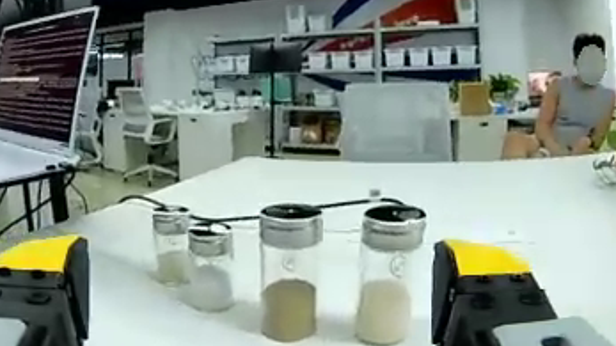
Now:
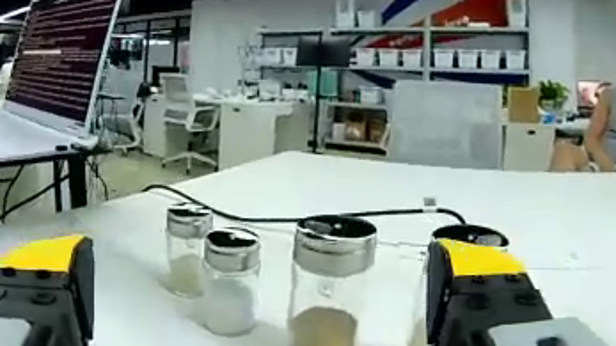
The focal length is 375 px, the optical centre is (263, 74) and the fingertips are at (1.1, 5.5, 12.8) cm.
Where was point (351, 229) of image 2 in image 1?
[302, 213]
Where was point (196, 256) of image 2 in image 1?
[180, 251]
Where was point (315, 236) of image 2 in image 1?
[273, 219]
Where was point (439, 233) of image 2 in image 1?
[371, 213]
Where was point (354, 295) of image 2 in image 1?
[311, 266]
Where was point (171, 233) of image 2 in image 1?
[157, 232]
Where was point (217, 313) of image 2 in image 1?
[201, 293]
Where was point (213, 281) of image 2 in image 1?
[197, 268]
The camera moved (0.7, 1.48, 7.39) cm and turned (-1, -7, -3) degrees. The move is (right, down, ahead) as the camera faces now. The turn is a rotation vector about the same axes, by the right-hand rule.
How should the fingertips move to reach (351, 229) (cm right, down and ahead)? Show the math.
Same point in image 1: (302, 213)
Lens distortion: too large to triangulate
Depth by eye ≈ 22.8 cm
Right of the camera ≈ 5.8 cm
Down from the camera ≈ 10.3 cm
From the fingertips = (right, down, depth) - fingertips = (5.8, 10.3, 22.8) - (1.1, 5.5, 12.8) = (4.7, 4.8, 10.0) cm
Would the fingertips close on that exact spot? no
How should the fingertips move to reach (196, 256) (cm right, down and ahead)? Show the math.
Same point in image 1: (180, 251)
Lens distortion: too large to triangulate
Depth by eye ≈ 31.9 cm
Right of the camera ≈ -6.3 cm
Down from the camera ≈ 17.1 cm
From the fingertips = (right, down, depth) - fingertips = (-6.3, 17.1, 31.9) - (1.1, 5.5, 12.8) = (-7.4, 11.6, 19.1) cm
Would the fingertips close on that exact spot? no
